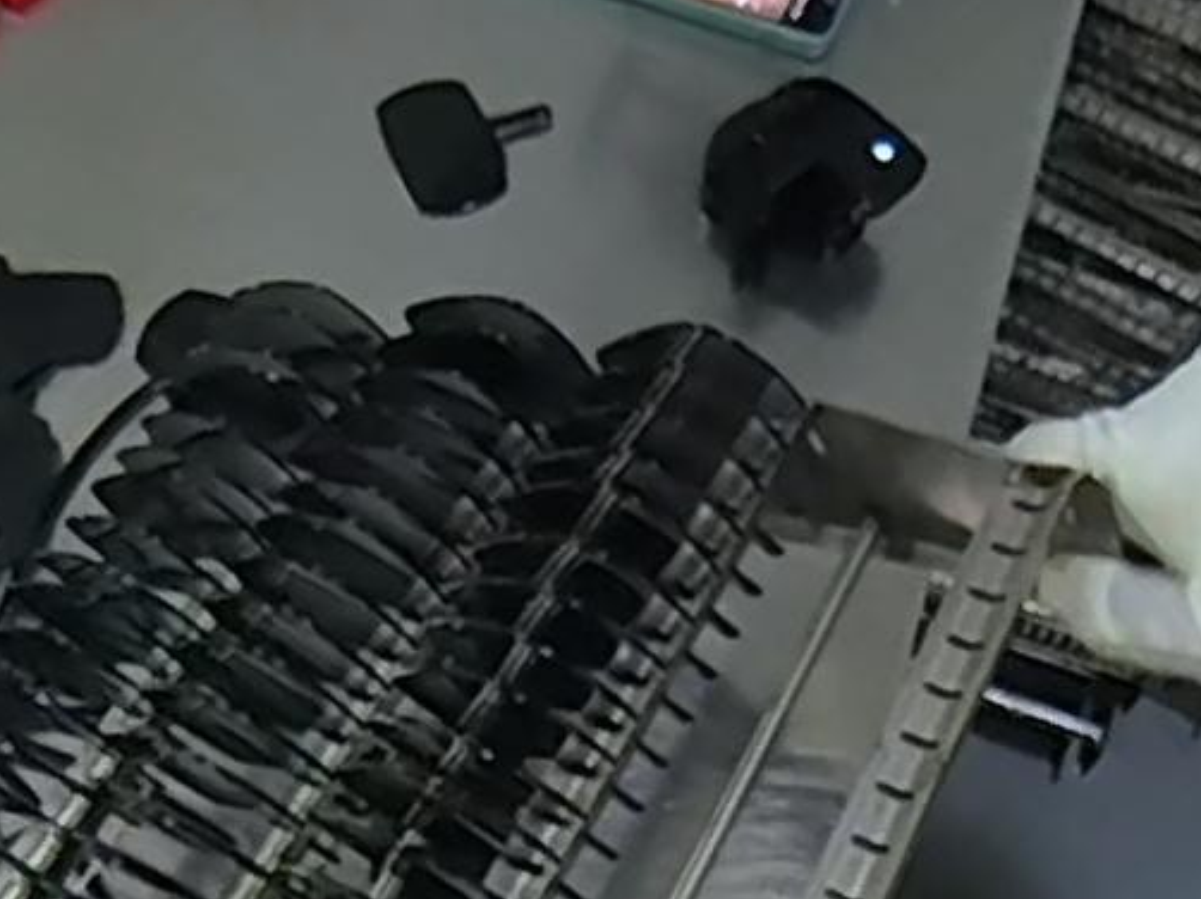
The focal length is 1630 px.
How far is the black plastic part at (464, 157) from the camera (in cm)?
60.4
